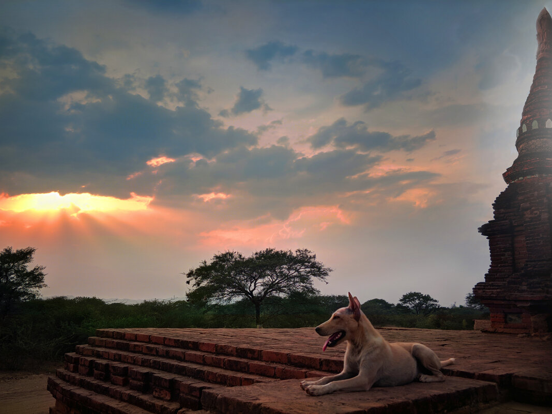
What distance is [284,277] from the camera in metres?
19.5

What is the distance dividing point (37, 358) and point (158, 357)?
10.5 metres

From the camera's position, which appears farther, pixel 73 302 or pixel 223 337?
pixel 73 302

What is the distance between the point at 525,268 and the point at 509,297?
704 millimetres

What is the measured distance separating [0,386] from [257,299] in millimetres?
11189

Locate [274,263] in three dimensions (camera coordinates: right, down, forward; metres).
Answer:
(-0.10, 2.83, 19.06)

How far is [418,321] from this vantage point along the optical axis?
2053cm

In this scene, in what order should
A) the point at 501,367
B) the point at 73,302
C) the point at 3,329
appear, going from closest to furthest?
the point at 501,367, the point at 3,329, the point at 73,302

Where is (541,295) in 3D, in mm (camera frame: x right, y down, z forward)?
(4831, 1611, 7006)

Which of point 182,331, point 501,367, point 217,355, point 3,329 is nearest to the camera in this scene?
point 501,367

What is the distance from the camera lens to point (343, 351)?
13.3 feet

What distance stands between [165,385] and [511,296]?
7.01m

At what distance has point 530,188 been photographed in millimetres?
8736

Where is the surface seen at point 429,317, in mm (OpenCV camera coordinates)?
(8272, 5932, 20594)

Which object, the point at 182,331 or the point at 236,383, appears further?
the point at 182,331

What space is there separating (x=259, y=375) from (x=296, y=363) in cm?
45

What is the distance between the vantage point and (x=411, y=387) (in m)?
2.56

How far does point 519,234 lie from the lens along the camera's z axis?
900 centimetres

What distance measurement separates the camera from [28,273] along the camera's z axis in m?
16.1

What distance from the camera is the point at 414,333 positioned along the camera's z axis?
755 centimetres

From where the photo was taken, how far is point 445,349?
4.65 meters

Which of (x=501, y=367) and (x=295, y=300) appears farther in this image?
(x=295, y=300)

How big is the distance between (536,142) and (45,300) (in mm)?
20148
